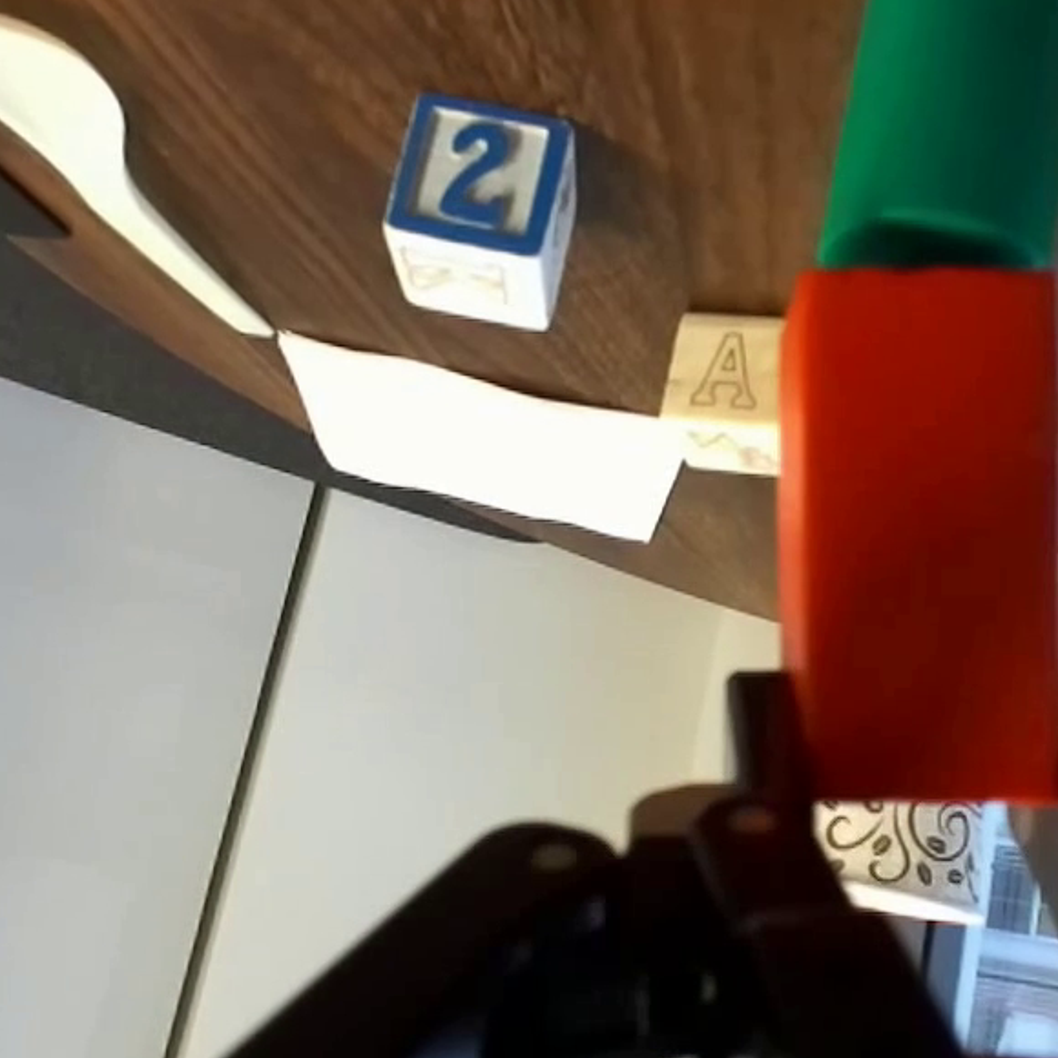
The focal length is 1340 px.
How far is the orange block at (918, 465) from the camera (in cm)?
14.9
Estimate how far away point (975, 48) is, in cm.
16.4
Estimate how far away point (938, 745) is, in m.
0.146
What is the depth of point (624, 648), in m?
1.892
